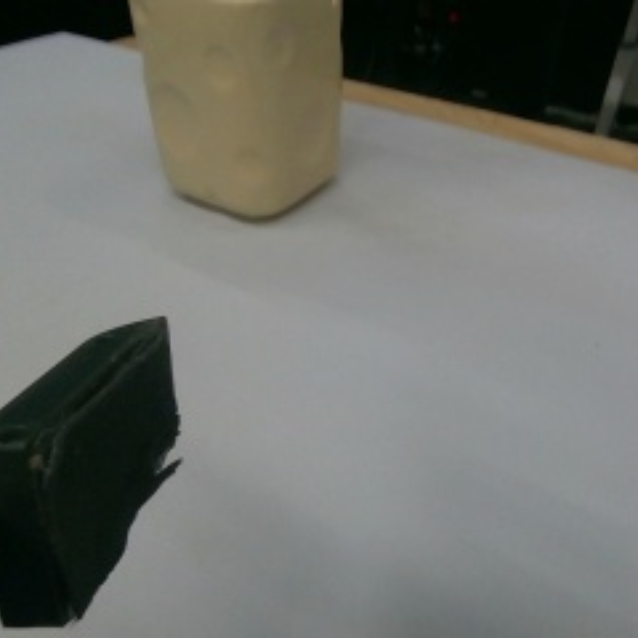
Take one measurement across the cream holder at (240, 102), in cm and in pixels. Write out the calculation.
Actual span ≈ 9.8 cm
Edges: (150, 110), (338, 110)
Span in the image = 338 − 150 = 188 px
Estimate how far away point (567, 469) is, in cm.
19.5
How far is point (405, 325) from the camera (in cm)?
25.0
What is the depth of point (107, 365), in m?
0.076
